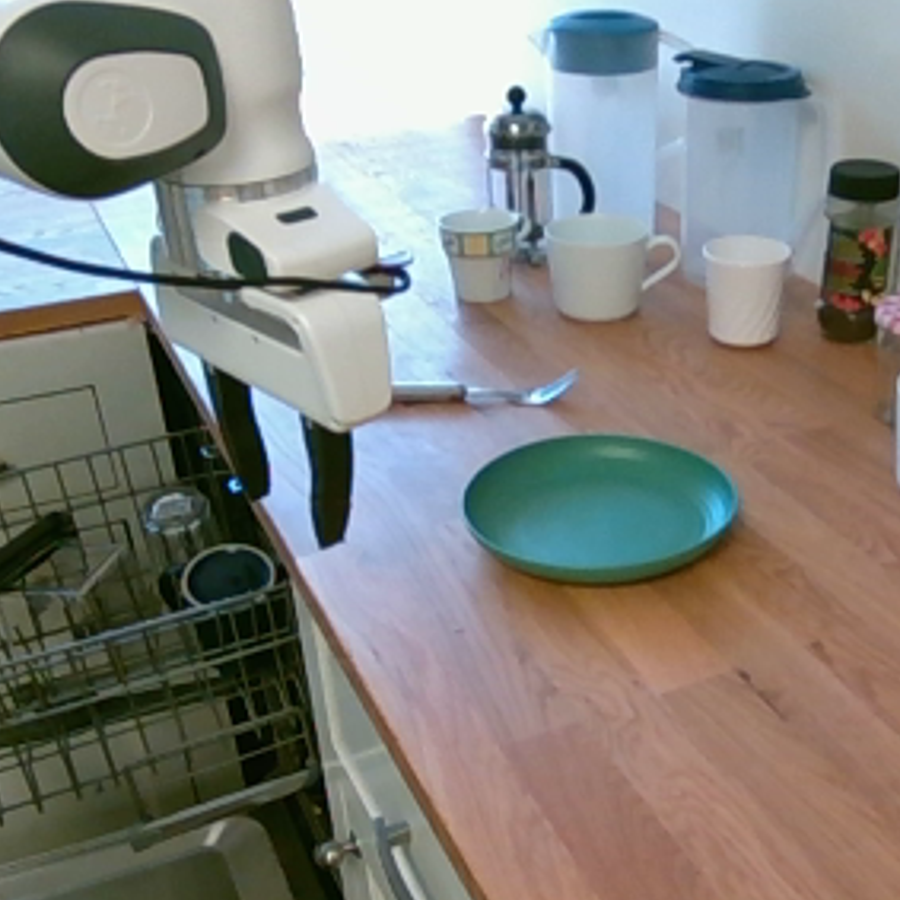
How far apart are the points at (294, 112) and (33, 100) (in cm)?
14.4
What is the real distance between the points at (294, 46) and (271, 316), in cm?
13.9
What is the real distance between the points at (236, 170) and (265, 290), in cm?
6.2
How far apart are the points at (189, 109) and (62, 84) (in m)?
0.059
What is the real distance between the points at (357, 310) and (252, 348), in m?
0.087
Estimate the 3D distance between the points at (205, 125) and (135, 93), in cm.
3.8
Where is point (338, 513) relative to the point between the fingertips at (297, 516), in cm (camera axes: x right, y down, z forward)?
3.6, 0.0, -4.1
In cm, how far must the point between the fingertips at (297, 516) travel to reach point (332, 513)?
5.6
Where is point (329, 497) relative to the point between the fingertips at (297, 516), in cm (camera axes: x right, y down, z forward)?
3.4, -0.9, -5.4
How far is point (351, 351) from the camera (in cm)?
65.0
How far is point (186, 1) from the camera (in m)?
0.579
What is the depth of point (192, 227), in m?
0.644
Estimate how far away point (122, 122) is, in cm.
55.8
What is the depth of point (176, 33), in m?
0.565
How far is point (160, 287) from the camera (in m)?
0.755
